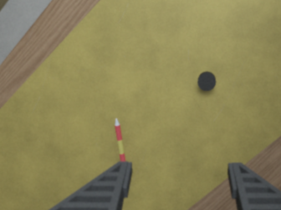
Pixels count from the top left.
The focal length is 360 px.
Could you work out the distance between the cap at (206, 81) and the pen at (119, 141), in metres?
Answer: 0.15 metres
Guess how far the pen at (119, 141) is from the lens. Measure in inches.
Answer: 20 inches
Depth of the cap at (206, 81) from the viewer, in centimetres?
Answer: 45 centimetres
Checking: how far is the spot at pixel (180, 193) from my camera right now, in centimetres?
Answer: 52 centimetres
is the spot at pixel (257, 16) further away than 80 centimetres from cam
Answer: no
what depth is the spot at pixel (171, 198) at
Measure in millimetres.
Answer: 522 millimetres
